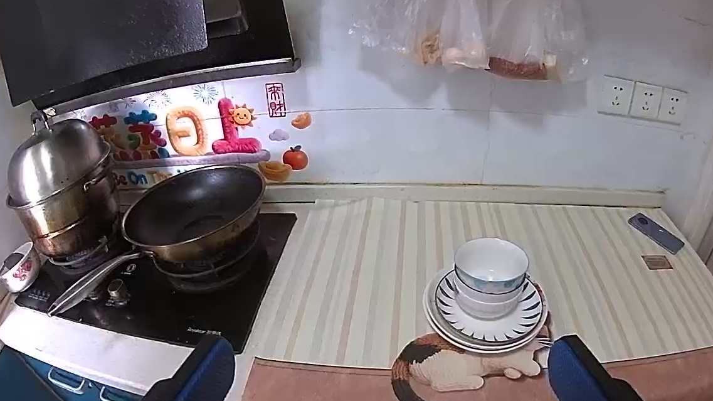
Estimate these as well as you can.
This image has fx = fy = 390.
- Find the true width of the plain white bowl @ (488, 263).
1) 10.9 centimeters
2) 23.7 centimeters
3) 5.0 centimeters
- 1) 10.9 centimeters
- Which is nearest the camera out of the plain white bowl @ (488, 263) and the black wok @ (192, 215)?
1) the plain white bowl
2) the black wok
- 1) the plain white bowl
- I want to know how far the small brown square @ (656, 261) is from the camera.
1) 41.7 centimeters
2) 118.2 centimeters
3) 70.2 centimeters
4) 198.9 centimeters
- 3) 70.2 centimeters
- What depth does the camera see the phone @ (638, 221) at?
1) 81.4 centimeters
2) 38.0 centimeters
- 1) 81.4 centimeters
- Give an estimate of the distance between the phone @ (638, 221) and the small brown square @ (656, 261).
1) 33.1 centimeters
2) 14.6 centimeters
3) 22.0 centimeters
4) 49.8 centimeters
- 2) 14.6 centimeters
